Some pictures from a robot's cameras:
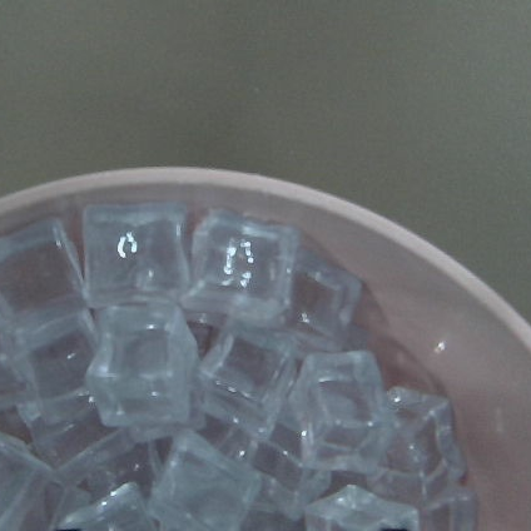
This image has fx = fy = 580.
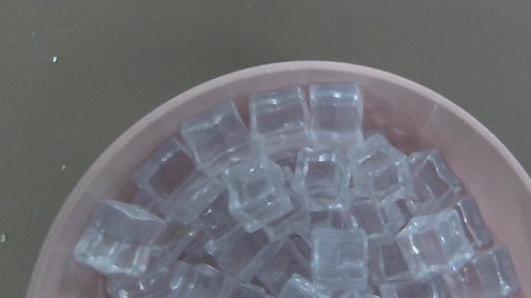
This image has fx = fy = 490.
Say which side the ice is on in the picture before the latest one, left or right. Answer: left
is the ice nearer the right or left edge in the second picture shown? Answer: left
